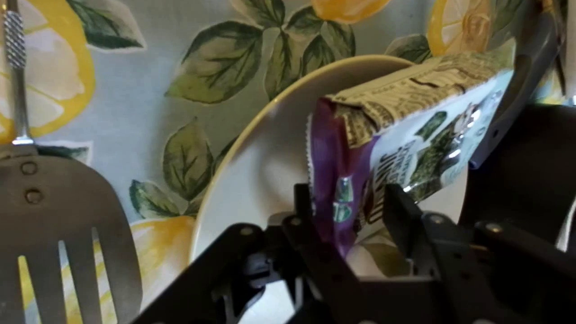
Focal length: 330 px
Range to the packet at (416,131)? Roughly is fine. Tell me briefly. Looking through the camera, the packet at (416,131) is about 14 cm away.
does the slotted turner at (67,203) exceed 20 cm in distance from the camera No
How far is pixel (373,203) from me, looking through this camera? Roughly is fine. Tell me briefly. Pixel (373,203) appears at a camera distance of 16 cm.
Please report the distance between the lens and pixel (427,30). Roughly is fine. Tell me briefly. From the viewpoint of this photo, pixel (427,30) is 23 cm away.
